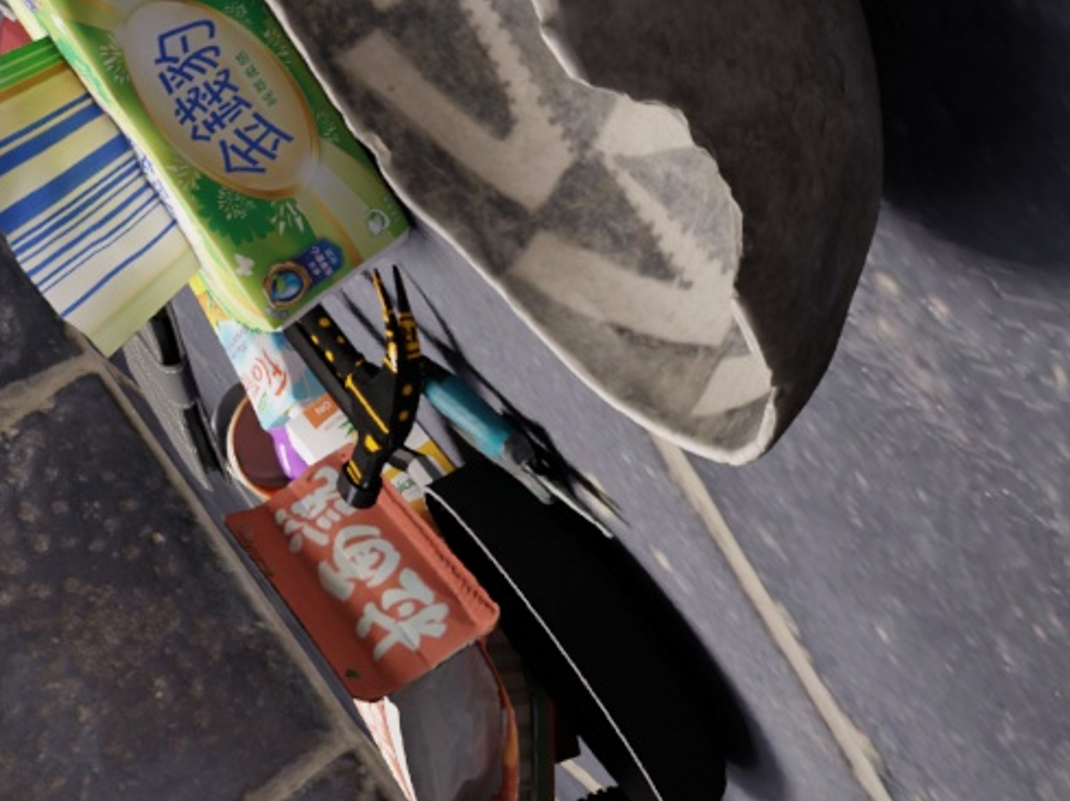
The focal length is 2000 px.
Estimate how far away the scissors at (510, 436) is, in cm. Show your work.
Edge pixels: (425, 375), (620, 529)
Real span parallel to the image plane ≈ 11.3 cm
Apparent span = √((620 − 425)² + (529 − 375)²) = 248 px
Depth = focal length × real span / apparent span = 2000 × 11.3 / 248 = 91.1 cm
